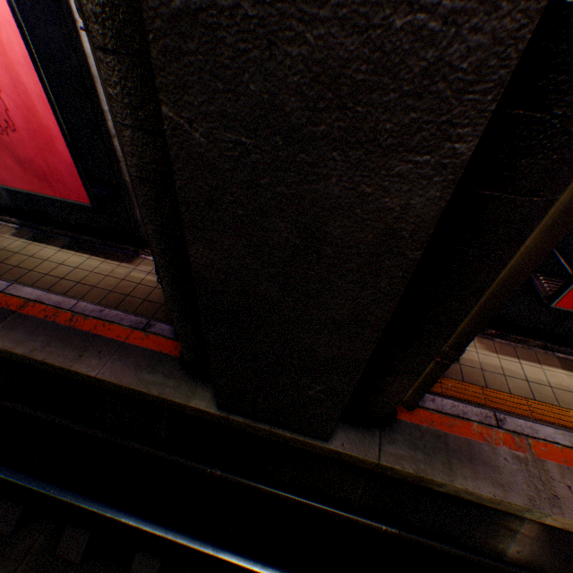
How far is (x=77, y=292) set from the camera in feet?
17.0

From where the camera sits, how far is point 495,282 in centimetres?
254

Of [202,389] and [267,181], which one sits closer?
[267,181]

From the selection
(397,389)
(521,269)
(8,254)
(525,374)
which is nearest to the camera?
(521,269)

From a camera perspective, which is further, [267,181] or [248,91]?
[267,181]

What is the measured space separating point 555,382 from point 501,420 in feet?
4.65

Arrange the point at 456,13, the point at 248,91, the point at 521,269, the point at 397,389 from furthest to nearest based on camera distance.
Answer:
the point at 397,389, the point at 521,269, the point at 248,91, the point at 456,13

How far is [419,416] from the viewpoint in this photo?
404 centimetres

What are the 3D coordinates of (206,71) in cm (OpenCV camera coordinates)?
(-37, -98, 131)

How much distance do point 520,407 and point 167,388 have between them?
5.14 metres

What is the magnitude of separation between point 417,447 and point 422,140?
3.85 metres

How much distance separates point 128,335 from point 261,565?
3.61 m

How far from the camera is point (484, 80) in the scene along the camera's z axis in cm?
110

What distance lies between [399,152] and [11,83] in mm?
5212

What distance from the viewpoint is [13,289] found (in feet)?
16.8

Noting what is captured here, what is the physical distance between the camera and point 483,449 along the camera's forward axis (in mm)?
3779

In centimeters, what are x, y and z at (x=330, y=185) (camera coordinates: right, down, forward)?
(23, -53, 151)

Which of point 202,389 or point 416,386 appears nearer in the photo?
point 416,386

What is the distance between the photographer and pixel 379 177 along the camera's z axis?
1.42 m

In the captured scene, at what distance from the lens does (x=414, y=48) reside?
42.8 inches

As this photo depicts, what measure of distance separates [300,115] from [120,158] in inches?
187

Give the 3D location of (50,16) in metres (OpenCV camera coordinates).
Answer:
(-3.08, -3.53, 3.75)

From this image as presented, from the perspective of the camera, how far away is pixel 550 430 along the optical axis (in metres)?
4.03
